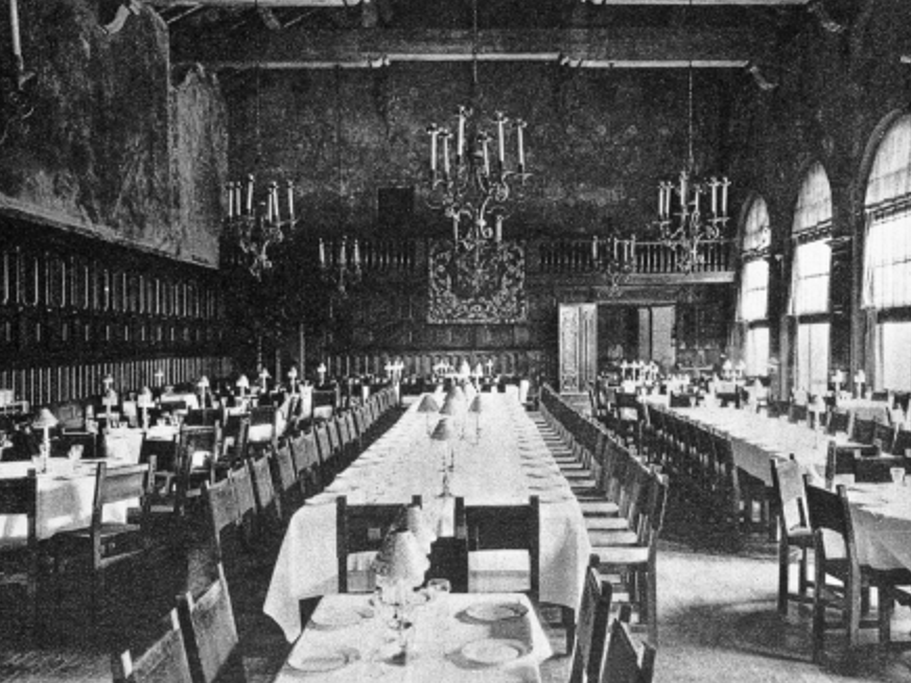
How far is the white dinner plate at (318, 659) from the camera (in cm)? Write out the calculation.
Edges: (286, 666), (358, 657)
Actual size ≈ 18.3 cm
Apparent size = √((358 - 286)² + (666 - 657)²) = 73 px
Focal length ≈ 1050 px
Distance from the camera = focal length × actual size / apparent size = 1050 × 18.3 / 73 = 263.2 cm
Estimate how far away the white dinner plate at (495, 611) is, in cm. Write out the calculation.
Edges: (464, 613), (525, 613)
Actual size ≈ 17.4 cm
Apparent size = 525 - 464 = 61 px
Distance from the camera = focal length × actual size / apparent size = 1050 × 17.4 / 61 = 299.5 cm
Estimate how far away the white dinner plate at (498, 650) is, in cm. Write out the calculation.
Edges: (459, 652), (528, 652)
Actual size ≈ 17.6 cm
Apparent size = 528 - 459 = 69 px
Distance from the camera = focal length × actual size / apparent size = 1050 × 17.6 / 69 = 267.8 cm
